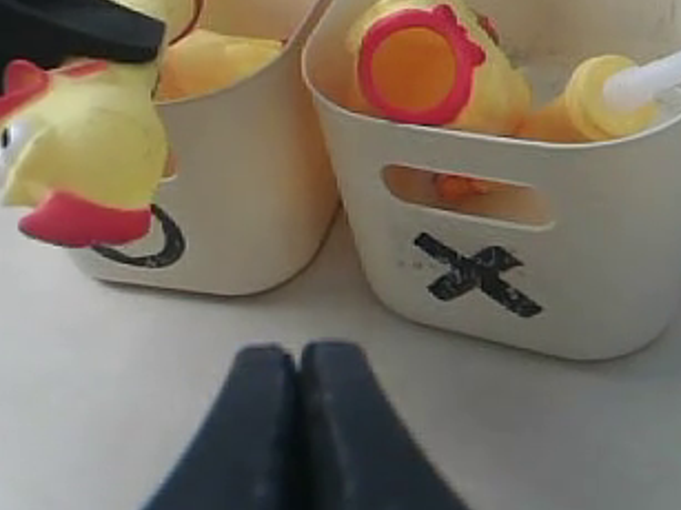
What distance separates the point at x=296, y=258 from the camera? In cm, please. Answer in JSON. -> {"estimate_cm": 58.2}
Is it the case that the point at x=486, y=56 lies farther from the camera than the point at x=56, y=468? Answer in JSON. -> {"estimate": false}
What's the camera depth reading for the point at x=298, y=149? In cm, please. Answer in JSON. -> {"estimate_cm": 53.0}
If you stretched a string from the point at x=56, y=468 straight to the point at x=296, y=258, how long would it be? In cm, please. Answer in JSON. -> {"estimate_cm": 15.8}
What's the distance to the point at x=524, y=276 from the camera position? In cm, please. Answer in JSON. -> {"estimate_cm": 49.0}
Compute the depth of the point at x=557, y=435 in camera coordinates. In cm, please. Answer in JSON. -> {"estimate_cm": 50.5}
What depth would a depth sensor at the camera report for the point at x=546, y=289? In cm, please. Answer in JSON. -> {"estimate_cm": 49.3}
